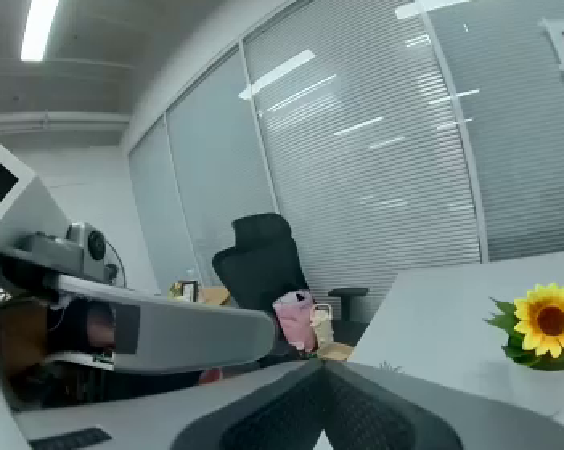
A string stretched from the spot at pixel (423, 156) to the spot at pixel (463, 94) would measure 13.5 in.
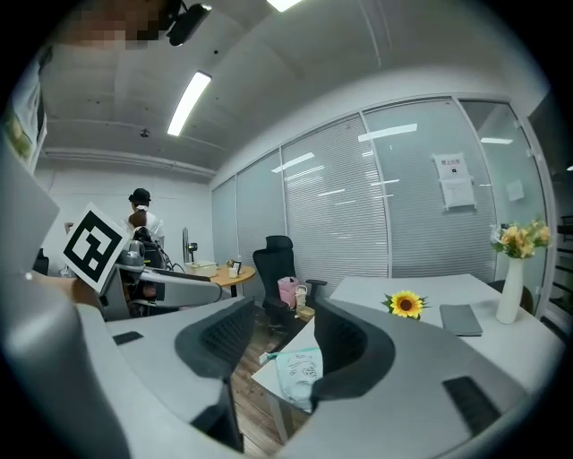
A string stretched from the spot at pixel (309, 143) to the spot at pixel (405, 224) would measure 52.0 in.
